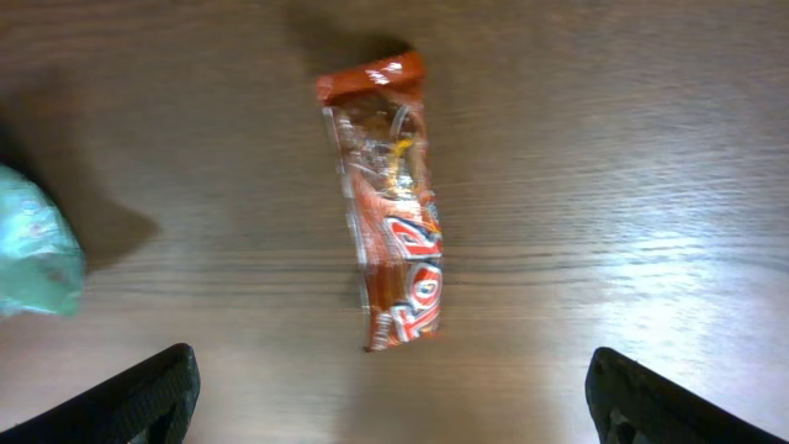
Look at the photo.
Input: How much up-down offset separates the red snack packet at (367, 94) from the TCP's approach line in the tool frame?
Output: up: 4.9cm
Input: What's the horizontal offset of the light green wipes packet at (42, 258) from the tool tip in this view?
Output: left: 22.5cm
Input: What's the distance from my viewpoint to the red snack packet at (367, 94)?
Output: 17.2cm
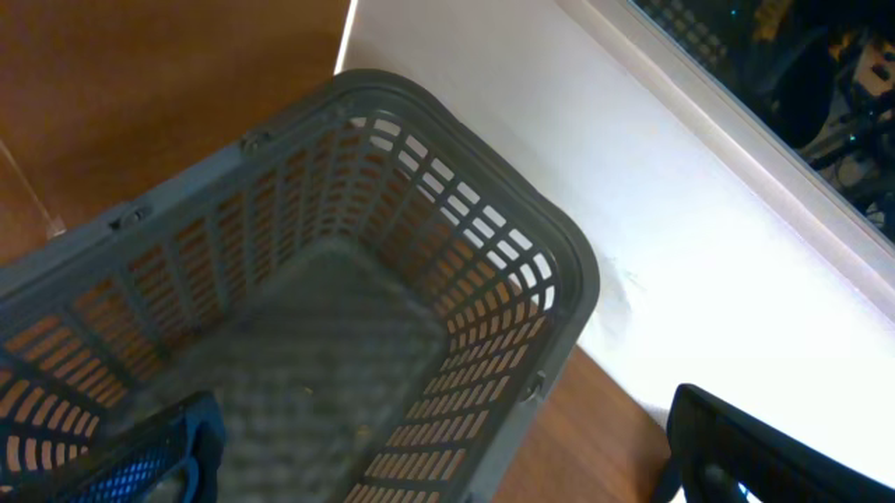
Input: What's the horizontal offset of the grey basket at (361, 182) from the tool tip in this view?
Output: left: 10.1cm
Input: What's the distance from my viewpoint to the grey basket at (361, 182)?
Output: 51.8cm
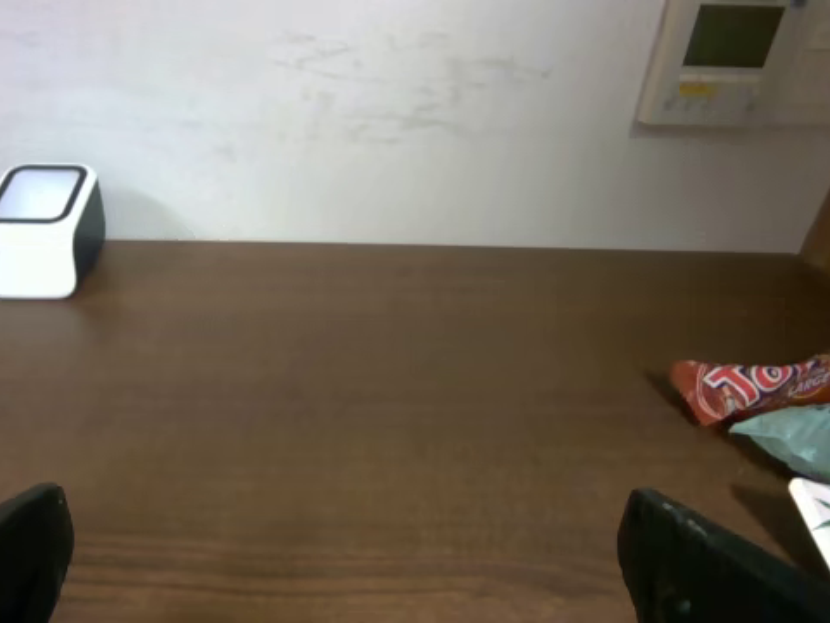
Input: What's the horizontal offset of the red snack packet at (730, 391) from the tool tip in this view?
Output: right: 25.5cm
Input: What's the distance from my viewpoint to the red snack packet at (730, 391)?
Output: 36.7cm
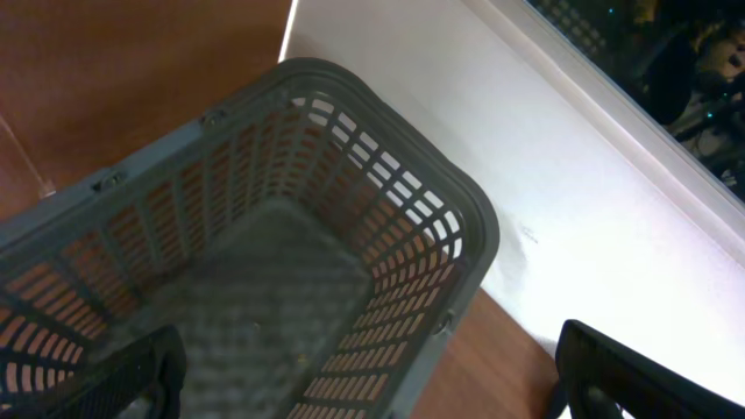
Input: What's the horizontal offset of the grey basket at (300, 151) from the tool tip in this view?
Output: left: 10.0cm
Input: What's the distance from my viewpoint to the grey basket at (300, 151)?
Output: 51.6cm
